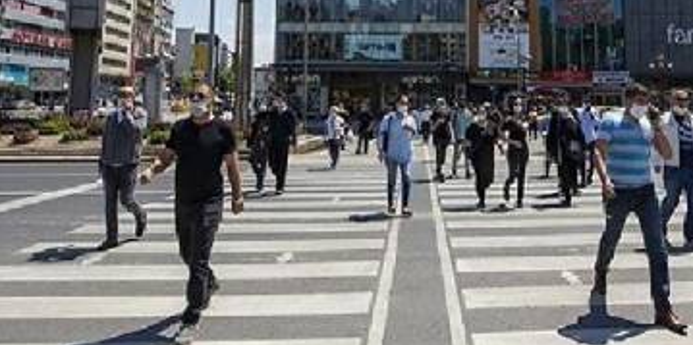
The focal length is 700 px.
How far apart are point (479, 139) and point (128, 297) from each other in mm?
6684

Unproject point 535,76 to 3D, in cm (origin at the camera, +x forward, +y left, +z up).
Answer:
(6119, -1693, 861)

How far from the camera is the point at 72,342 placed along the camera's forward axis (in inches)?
203

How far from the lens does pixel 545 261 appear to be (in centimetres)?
731

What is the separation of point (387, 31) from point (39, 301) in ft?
187

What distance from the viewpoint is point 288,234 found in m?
9.18

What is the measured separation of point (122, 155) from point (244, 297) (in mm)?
3135

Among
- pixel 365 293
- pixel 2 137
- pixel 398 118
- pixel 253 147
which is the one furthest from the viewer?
pixel 2 137

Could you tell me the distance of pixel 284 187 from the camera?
1425 cm

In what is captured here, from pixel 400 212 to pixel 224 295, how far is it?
4746 mm

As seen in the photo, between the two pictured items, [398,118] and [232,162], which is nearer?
[232,162]

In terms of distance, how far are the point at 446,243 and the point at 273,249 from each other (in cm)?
203

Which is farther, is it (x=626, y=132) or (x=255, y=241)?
(x=255, y=241)

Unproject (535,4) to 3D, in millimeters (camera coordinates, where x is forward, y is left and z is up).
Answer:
(61828, -17251, 15261)

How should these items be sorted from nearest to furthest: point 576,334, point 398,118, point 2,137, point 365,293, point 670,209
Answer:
1. point 576,334
2. point 365,293
3. point 670,209
4. point 398,118
5. point 2,137

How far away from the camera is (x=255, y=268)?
286 inches

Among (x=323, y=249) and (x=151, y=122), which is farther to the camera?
(x=151, y=122)

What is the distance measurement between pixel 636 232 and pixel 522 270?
9.76 ft

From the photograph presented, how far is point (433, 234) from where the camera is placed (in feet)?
29.6

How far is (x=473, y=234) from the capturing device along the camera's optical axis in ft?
29.5

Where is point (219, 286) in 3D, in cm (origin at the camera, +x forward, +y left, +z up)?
(653, 113, -100)

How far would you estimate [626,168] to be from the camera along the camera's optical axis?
17.5 ft

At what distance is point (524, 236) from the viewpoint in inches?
346
